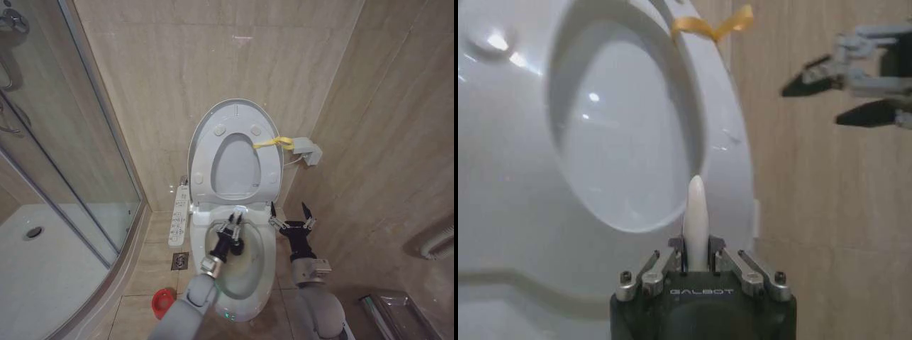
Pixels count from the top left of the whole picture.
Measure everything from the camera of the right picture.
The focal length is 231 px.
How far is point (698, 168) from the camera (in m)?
0.344
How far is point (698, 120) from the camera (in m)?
0.356
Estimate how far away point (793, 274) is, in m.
0.592
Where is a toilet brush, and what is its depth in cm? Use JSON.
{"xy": [695, 219], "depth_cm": 18.6}
